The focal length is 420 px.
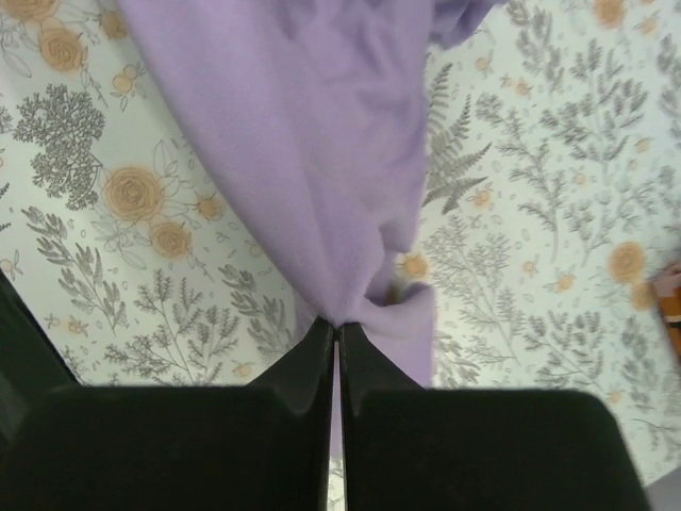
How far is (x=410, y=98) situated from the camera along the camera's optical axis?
317 millimetres

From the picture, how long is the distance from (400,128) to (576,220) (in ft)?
0.611

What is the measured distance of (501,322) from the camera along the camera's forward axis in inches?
14.85

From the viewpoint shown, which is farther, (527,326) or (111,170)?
(527,326)

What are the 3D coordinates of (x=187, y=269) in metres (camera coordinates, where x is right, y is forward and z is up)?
(-0.118, 0.322, -0.007)

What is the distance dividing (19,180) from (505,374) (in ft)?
1.393

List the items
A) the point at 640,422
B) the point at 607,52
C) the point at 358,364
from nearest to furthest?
the point at 358,364
the point at 607,52
the point at 640,422

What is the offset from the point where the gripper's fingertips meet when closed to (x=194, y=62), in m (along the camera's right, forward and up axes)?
(-0.080, 0.080, 0.128)

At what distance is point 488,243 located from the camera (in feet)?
1.189

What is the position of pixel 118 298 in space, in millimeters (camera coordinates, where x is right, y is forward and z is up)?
(-170, 317, -29)

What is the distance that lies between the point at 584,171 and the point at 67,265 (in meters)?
0.431

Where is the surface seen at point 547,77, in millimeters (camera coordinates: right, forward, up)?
(173, 347, 153)

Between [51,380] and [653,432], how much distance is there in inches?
22.29

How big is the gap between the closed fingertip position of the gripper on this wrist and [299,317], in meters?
0.199

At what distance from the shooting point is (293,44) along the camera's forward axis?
0.935ft

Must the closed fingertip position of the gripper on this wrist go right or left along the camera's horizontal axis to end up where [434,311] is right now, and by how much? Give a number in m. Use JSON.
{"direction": "right", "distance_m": 0.083}

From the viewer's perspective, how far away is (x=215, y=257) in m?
0.324

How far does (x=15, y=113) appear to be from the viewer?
11.21 inches

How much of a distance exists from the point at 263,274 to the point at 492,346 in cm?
21.6

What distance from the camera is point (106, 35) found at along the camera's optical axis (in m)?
0.287

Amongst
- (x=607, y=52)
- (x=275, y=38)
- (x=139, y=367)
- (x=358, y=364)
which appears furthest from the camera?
(x=607, y=52)

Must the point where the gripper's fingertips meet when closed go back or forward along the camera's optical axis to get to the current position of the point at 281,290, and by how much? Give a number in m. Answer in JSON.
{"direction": "forward", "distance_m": 0.188}

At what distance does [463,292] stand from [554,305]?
93 millimetres

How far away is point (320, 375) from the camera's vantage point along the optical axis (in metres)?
0.086

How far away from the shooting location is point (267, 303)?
1.108 ft

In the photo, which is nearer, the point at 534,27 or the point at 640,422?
the point at 534,27

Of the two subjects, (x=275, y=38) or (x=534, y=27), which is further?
(x=534, y=27)
